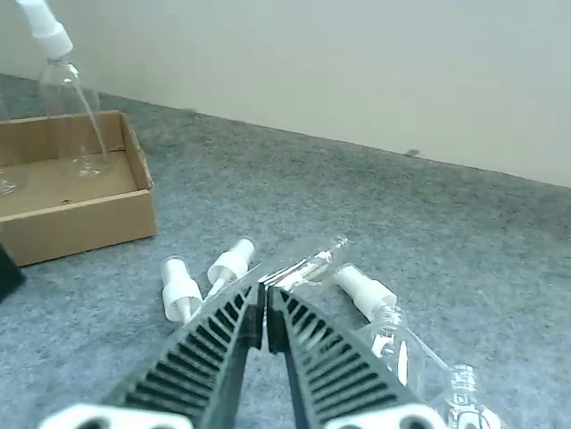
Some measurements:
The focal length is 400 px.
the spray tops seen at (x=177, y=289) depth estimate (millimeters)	245
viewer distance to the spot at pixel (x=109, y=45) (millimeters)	484
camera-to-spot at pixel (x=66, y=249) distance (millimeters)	281
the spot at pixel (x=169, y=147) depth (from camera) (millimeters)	424
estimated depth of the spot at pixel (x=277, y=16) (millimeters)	411
